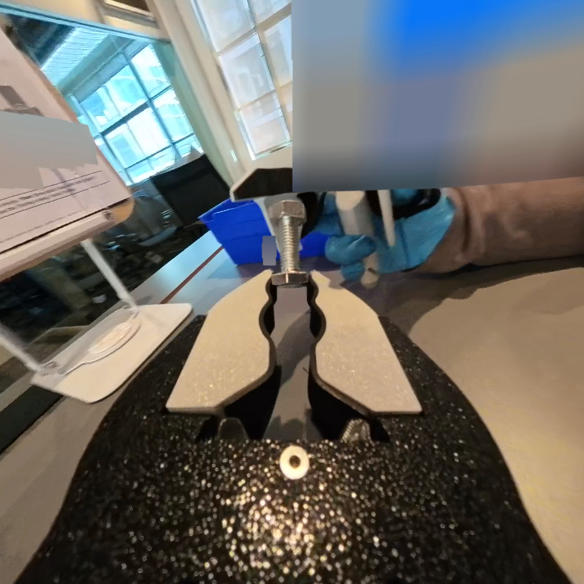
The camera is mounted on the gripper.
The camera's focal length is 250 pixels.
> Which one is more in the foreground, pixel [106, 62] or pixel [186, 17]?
pixel [186, 17]
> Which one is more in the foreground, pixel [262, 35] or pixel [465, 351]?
pixel [465, 351]
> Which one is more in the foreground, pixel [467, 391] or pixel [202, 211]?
pixel [467, 391]
